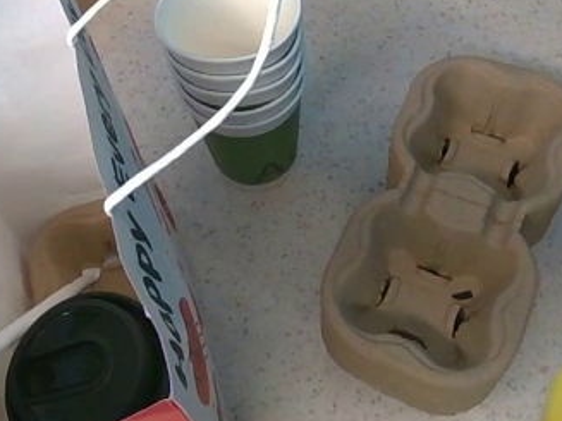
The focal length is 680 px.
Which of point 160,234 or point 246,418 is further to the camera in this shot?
point 246,418

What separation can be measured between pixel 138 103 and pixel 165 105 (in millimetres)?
25

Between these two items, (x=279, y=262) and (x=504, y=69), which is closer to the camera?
(x=504, y=69)

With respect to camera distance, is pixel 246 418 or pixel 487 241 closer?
pixel 487 241

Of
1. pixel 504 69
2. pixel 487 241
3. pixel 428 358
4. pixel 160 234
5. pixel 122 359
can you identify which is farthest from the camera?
pixel 504 69

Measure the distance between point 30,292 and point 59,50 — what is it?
8.15 inches

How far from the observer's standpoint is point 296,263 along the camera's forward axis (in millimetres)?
499

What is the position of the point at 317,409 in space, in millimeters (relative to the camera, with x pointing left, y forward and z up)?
(-22, 451, -128)

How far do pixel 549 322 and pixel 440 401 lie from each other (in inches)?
5.13

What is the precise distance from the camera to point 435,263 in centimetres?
42.3

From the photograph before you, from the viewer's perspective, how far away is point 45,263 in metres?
0.47

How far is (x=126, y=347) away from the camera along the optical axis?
1.088 ft

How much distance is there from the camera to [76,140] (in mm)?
404

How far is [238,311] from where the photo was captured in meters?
0.48

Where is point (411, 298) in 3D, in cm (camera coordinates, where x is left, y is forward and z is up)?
(-7.7, 42.1, -5.2)

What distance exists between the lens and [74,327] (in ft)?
1.12

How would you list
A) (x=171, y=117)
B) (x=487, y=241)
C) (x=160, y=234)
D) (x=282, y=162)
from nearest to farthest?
(x=160, y=234)
(x=487, y=241)
(x=282, y=162)
(x=171, y=117)

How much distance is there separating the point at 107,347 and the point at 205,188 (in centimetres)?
21.9

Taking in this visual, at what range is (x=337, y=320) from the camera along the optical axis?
0.37m

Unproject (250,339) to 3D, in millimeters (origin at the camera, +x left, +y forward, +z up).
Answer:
(22, 475, -88)

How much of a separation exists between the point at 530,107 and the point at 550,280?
121mm

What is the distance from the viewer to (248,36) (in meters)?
0.43
